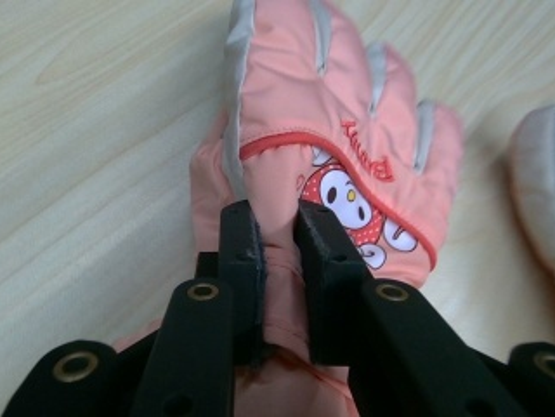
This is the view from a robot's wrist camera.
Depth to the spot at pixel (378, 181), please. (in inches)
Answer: 5 in
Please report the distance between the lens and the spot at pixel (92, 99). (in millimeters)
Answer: 160 mm
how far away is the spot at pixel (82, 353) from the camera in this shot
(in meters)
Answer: 0.06 m
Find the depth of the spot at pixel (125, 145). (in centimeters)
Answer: 16 cm
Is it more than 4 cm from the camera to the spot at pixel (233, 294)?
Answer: yes
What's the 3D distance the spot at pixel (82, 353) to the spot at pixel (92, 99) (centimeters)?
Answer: 14 cm
